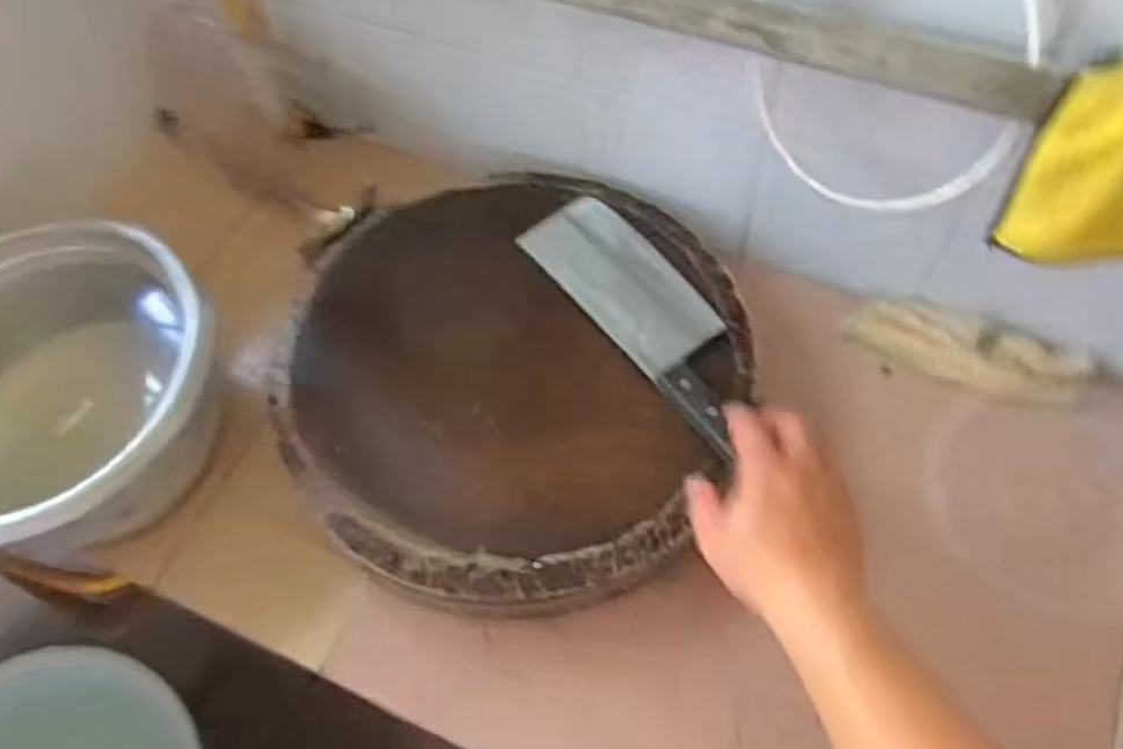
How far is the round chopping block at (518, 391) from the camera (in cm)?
66.7
